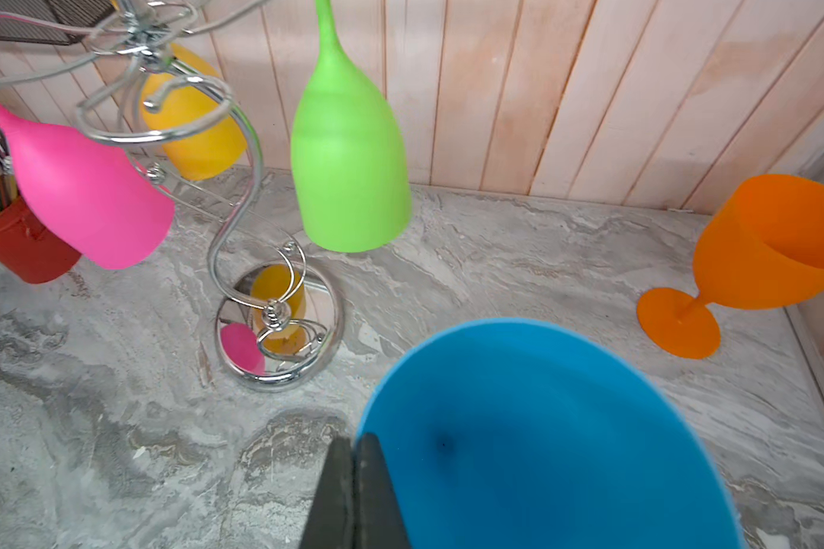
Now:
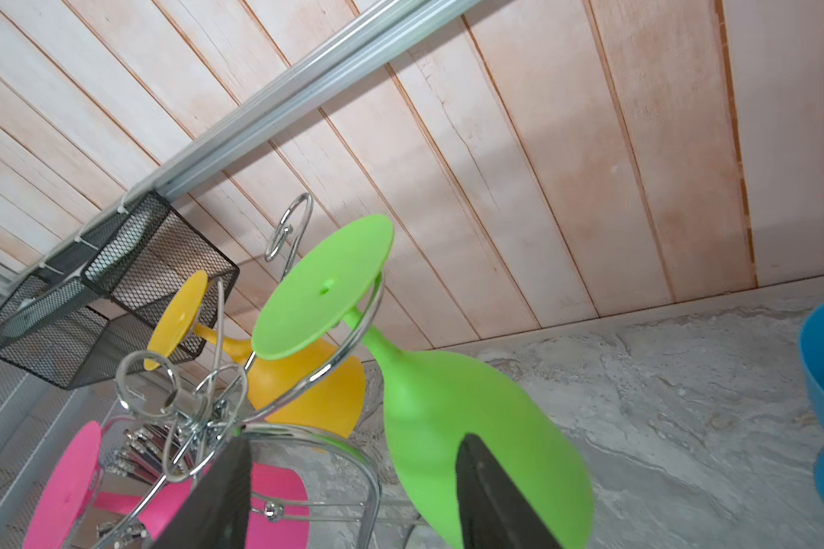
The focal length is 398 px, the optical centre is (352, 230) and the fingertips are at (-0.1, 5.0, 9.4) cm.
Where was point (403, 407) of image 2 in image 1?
[326, 84]
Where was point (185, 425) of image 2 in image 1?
[128, 16]
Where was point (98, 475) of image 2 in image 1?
out of view
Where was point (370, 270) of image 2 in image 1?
out of view
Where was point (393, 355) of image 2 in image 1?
[333, 42]
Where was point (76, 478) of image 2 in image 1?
out of view
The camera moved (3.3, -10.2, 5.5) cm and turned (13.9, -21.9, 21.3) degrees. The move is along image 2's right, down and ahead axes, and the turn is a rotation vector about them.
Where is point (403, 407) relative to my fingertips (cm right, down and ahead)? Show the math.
In image 1: (326, 84)
Lens distortion: small, but non-square pixels can throw off triangulation
Depth by eye ≈ 17.7 cm
Right of the camera ≈ 2.3 cm
Down from the camera ≈ 7.4 cm
Offset = (right, down, depth) - fingertips = (2.3, 7.4, 17.7) - (-0.1, 5.0, 9.4) = (2.4, 2.4, 8.3) cm
Between the fingers? no
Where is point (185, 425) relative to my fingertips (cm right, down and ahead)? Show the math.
In image 1: (128, 16)
Lens distortion: small, but non-square pixels can throw off triangulation
Depth by eye ≈ 19.4 cm
Right of the camera ≈ -8.1 cm
Down from the camera ≈ 8.9 cm
Offset = (right, down, depth) - fingertips = (-8.1, 8.9, 19.4) - (-0.1, 5.0, 9.4) = (-8.0, 3.9, 10.0) cm
Between the fingers? no
